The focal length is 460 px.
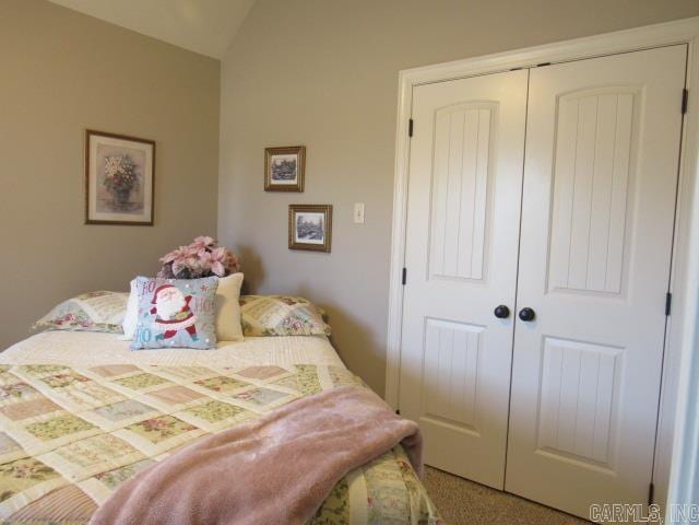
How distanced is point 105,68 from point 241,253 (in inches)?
51.9

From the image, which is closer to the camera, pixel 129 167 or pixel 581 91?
pixel 581 91

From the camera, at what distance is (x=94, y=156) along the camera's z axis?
2.54 m

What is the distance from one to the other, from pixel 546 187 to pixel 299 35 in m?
1.72

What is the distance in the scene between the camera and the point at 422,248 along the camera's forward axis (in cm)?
235

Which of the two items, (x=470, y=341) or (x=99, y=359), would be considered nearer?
(x=99, y=359)

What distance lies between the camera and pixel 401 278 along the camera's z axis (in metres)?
2.43

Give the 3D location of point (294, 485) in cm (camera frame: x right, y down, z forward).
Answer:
(-12, 48, 99)

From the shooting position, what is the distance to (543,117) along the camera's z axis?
6.60 ft

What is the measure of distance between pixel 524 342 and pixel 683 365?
1.71m

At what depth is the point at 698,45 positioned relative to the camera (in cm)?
170

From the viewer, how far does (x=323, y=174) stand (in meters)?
2.67

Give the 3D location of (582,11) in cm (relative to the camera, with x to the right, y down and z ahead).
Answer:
(98, -106, 192)

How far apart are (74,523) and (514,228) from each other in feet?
6.21

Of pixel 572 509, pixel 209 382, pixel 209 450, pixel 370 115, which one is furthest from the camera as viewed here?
pixel 370 115

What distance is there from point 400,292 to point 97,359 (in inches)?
56.7

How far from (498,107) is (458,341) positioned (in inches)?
44.8

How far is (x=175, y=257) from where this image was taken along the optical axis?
250 cm

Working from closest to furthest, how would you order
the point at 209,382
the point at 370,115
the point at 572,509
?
1. the point at 209,382
2. the point at 572,509
3. the point at 370,115

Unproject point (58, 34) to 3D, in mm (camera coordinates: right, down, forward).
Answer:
(-1505, -1178, 2355)

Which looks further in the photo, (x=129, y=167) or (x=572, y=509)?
(x=129, y=167)

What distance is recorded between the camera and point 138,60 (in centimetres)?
269

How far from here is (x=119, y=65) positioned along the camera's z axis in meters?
2.61
